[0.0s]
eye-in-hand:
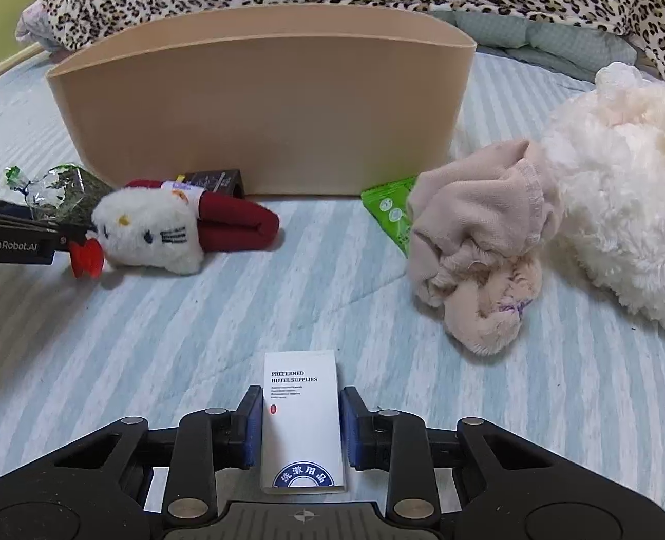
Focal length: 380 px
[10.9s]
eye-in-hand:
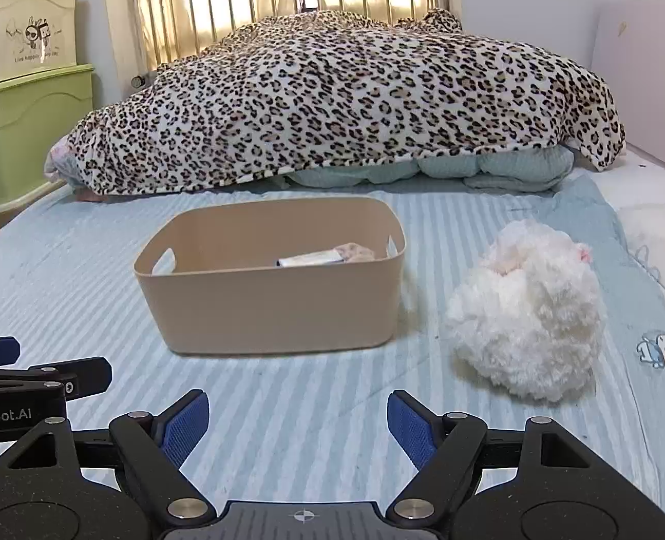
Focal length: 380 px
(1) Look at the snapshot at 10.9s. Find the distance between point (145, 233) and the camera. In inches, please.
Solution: around 28.6 inches
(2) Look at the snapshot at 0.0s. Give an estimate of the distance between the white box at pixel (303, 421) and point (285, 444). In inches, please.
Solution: around 0.4 inches
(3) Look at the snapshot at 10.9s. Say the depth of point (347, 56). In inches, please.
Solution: around 30.0 inches
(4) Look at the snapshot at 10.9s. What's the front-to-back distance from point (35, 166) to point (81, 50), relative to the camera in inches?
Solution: around 7.7 inches
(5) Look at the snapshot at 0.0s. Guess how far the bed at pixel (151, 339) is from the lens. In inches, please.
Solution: around 7.0 inches
